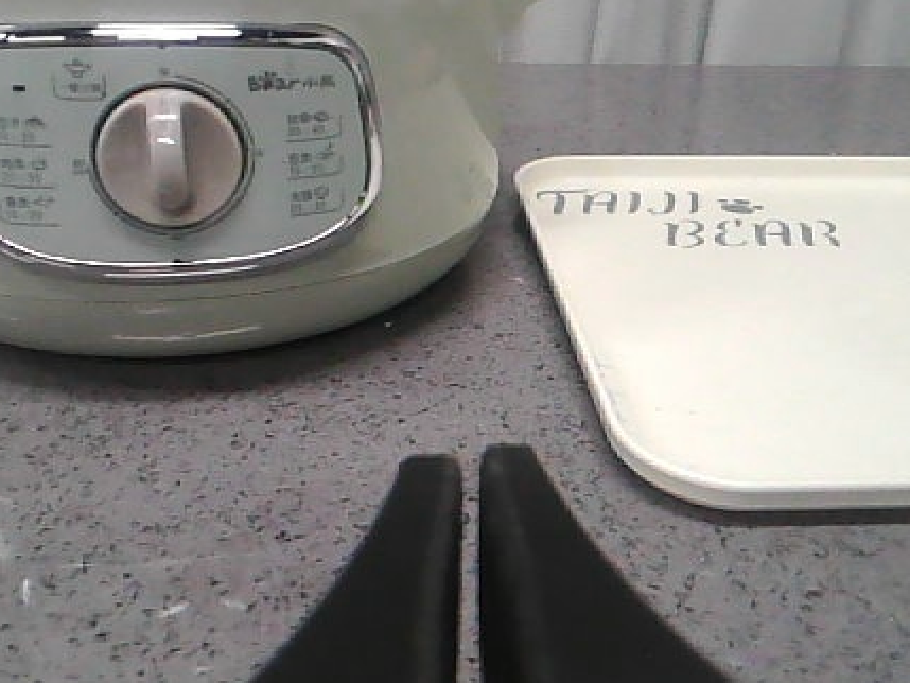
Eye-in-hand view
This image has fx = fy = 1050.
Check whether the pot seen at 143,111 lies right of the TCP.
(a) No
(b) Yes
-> (a)
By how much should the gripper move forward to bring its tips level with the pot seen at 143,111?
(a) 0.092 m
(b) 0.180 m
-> (b)
